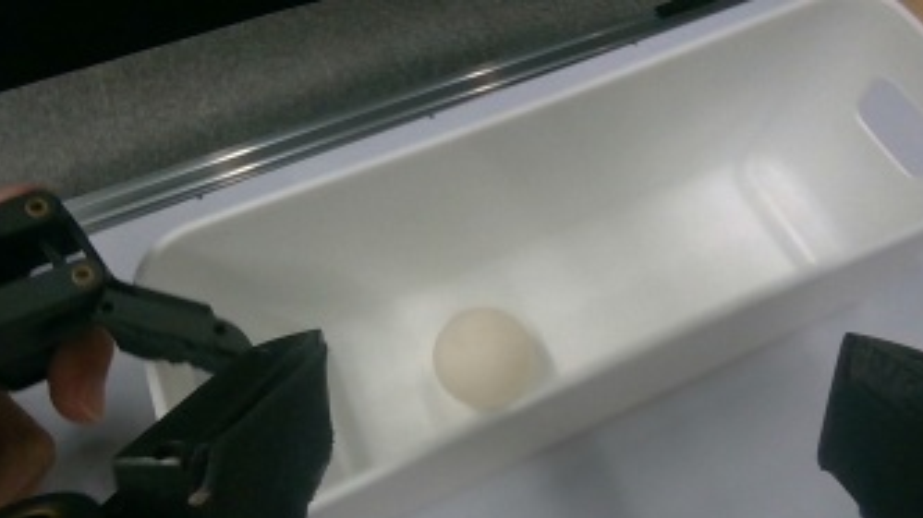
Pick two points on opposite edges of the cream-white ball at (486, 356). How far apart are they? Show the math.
Actual span ≈ 4.2 cm
Opposite edges: (459, 396), (512, 318)
Span in pixels = sqrt((512 - 459)^2 + (396 - 318)^2) = 94 px
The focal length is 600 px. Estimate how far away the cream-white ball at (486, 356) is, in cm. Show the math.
Depth = focal length * actual span / span in pixels = 600 * 4.2 / 94 = 26.8 cm
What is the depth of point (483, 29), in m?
1.247
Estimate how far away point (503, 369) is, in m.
0.265
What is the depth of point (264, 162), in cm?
112.5
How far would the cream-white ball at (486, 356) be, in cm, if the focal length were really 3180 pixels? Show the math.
Depth = focal length * actual span / span in pixels = 3180 * 4.2 / 94 = 142.1 cm
